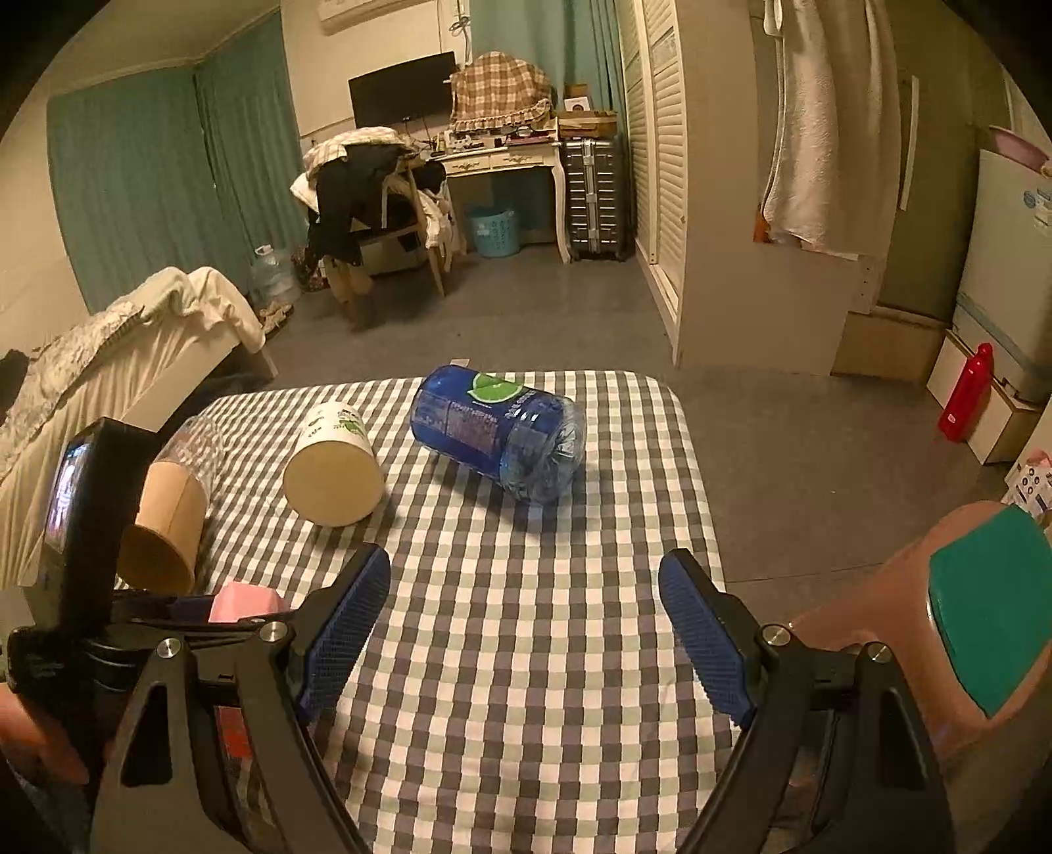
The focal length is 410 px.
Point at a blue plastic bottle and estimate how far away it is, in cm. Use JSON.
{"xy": [517, 434], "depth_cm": 23.2}
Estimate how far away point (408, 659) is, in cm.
19.3
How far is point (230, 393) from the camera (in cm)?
142.1
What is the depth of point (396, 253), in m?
2.144
